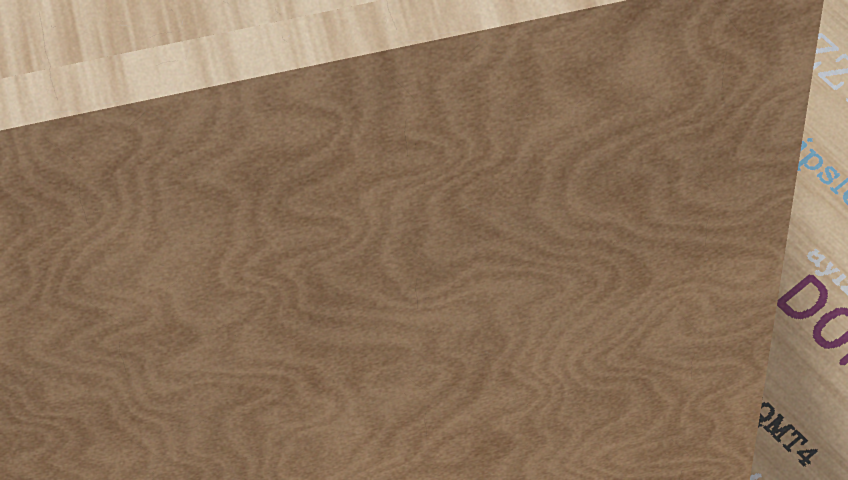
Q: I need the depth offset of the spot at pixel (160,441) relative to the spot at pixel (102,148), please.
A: Approximately 10.3 cm
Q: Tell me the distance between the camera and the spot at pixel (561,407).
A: Approximately 65.8 cm
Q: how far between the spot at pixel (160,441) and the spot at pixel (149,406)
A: Approximately 1.7 cm
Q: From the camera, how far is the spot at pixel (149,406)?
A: Approximately 61.3 cm
